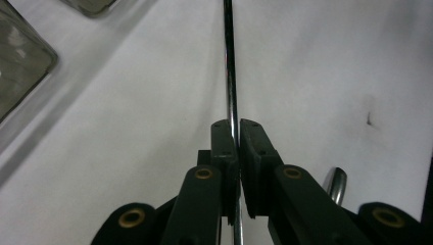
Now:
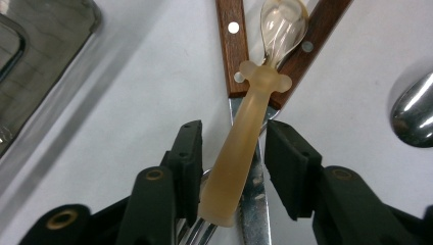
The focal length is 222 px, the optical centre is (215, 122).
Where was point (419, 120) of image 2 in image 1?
out of view
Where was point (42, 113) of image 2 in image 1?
out of view
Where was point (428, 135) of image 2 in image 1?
out of view
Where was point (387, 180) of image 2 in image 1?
out of view
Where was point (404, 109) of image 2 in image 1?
out of view
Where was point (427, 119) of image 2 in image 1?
out of view
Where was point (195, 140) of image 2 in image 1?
on the gripper
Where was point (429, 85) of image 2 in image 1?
out of view
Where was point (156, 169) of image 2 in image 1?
on the gripper
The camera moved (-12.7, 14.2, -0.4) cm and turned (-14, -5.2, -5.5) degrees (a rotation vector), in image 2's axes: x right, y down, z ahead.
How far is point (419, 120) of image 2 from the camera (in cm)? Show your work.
In image 1: out of view, so can't triangulate
Depth ~ 12.1 cm
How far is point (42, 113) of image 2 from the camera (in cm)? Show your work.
In image 1: out of view, so can't triangulate
Depth ~ 12.3 cm
